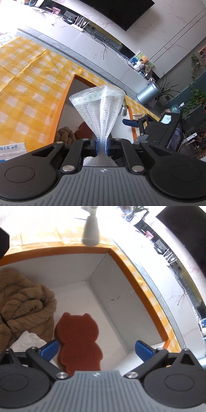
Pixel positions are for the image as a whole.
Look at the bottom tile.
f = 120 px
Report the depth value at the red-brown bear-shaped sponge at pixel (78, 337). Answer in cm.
19.4cm
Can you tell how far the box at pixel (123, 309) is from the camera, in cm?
24.8cm
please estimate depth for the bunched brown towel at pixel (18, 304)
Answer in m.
0.134m
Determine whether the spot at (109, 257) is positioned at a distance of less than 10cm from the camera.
nope
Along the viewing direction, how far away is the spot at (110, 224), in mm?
1668mm
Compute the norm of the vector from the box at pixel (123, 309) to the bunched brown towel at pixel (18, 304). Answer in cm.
19.5cm
